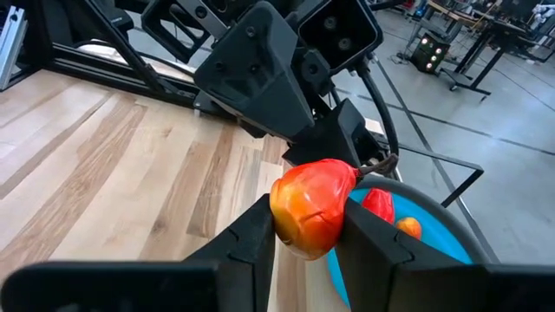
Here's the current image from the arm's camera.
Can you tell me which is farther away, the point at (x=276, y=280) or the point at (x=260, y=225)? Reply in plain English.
The point at (x=276, y=280) is further away.
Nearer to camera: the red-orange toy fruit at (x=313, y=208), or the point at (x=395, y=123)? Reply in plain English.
Going with the red-orange toy fruit at (x=313, y=208).
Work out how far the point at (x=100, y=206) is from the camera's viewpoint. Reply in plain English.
Roughly 37.3 centimetres from the viewpoint.
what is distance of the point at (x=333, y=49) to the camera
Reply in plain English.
It's 19.9 centimetres away.
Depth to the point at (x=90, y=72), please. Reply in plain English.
The point at (x=90, y=72) sits about 55.6 centimetres away.
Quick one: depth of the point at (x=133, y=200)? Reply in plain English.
39.4 centimetres.
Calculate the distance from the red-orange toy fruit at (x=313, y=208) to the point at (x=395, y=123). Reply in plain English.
My estimate is 296.4 centimetres.
